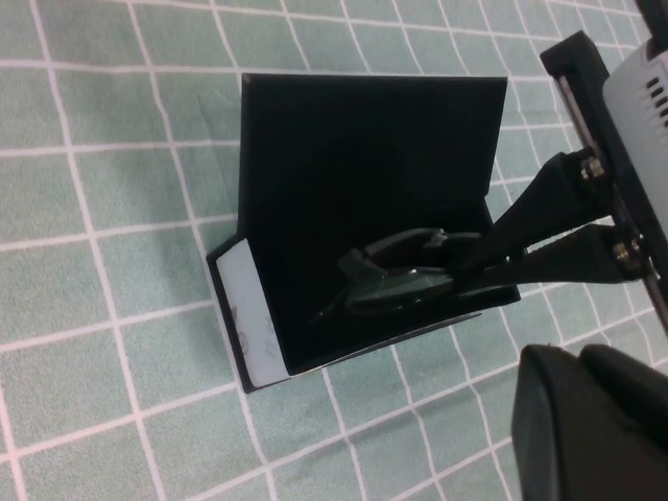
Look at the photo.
**Question:** Distance from camera: which is greater, the point at (447, 197) or the case at (344, 157)? Reply in plain English.
**Answer:** Of the point at (447, 197) and the case at (344, 157), the one sitting further away is the point at (447, 197).

**Question:** What's the length of the vector from the case at (344, 157) to the point at (150, 353)? Reply in plain English.
**Answer:** A string stretched from the case at (344, 157) to the point at (150, 353) would measure 123 mm.

**Question:** Report the depth value at the point at (605, 257). Reply in plain English.
**Answer:** The camera depth at the point at (605, 257) is 224 mm.

**Question:** i need the depth for the point at (334, 451)
Reply in plain English.
**Answer:** Along the camera's viewing axis, the point at (334, 451) is 309 mm out.

**Question:** Estimate how far from the lens the point at (150, 353) is. Reply in plain English.
**Answer:** The depth of the point at (150, 353) is 276 mm.

**Question:** Looking at this photo, what's the depth of the point at (87, 267)? Reply in plain English.
**Answer:** The photo places the point at (87, 267) at a depth of 274 mm.

**Question:** Work out how far the point at (588, 253) is from the camera's viewpoint. Reply in plain English.
**Answer:** From where the picture was taken, the point at (588, 253) is about 228 mm away.

